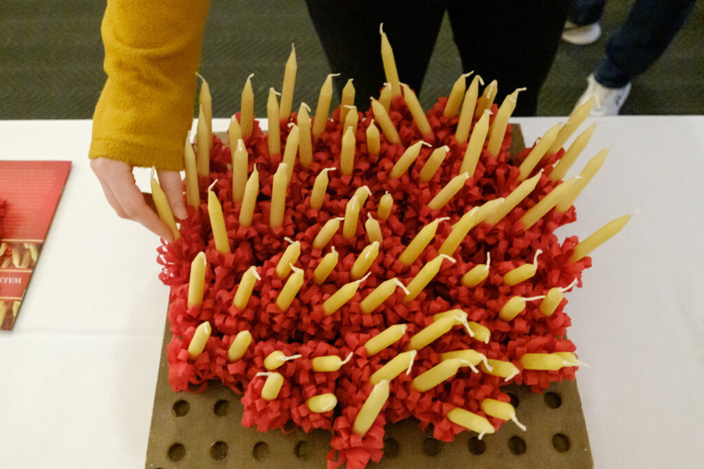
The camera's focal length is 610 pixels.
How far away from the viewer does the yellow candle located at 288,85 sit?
Approx. 29.2 inches

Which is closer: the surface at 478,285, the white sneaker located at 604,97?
The surface at 478,285

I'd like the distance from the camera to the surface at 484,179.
Approx. 29.0 inches

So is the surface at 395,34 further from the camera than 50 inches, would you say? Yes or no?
No

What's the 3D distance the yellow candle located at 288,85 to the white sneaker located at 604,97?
Approx. 43.3 inches

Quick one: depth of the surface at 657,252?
Approx. 33.4 inches

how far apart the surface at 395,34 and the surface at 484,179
Approx. 11.6 inches

